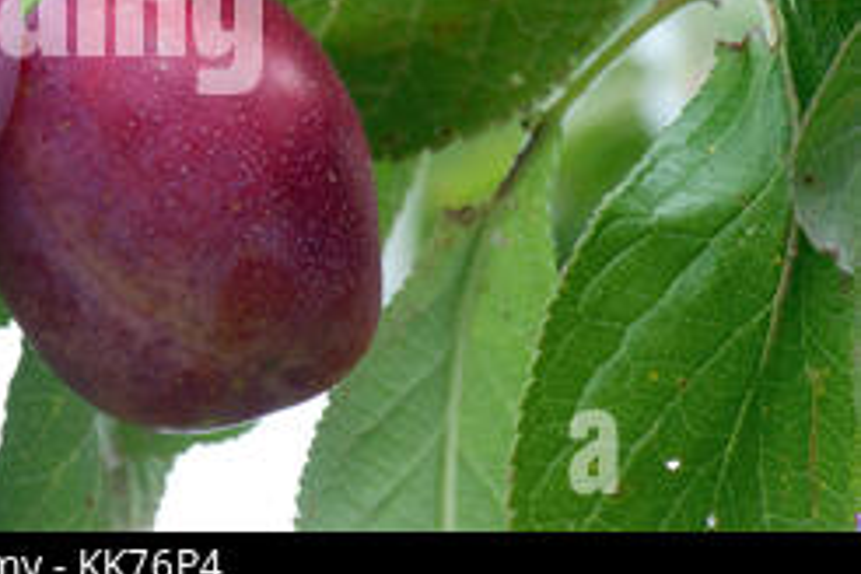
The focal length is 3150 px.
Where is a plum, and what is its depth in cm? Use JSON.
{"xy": [183, 201], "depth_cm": 31.1}
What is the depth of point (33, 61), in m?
0.322
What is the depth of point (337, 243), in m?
0.318
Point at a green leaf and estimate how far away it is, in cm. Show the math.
Position in the image: (694, 341)
Edges: (659, 526), (754, 47)
Size in pixels = √((754 − 659)² + (526 − 47)²) = 488 px
Physical size ≈ 5.2 cm
Depth = focal length × physical size ÷ size in pixels = 3150 × 5.2 ÷ 488 = 33.6 cm
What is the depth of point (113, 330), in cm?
31.4
